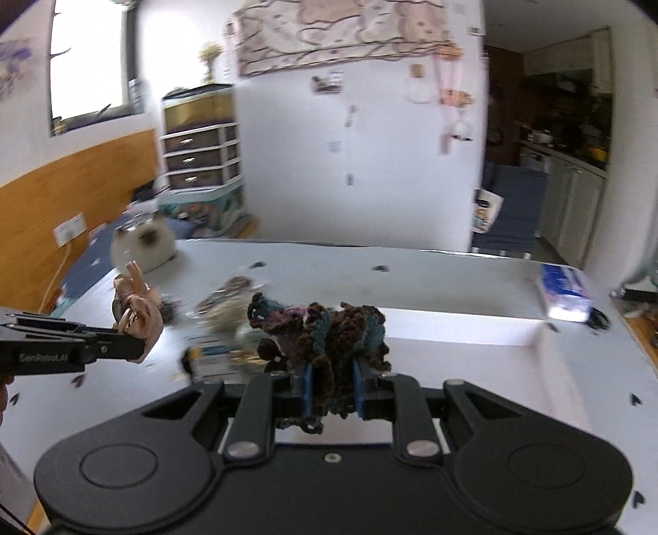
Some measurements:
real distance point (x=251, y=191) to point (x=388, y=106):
809 millimetres
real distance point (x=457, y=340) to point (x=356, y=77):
1215 millimetres
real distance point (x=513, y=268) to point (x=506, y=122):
3174 millimetres
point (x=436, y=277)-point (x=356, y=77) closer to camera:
point (x=436, y=277)
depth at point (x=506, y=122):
2707 millimetres
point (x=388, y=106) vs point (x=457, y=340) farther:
point (x=388, y=106)
